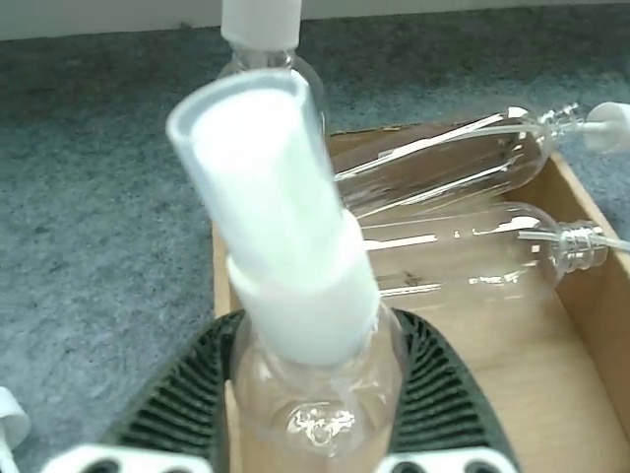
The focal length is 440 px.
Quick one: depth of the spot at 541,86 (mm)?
About 253 millimetres
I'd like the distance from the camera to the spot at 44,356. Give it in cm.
About 17.0 centimetres
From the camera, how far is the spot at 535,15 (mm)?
About 288 millimetres
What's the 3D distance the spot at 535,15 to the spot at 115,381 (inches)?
About 12.4 inches
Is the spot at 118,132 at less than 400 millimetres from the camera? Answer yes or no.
Yes
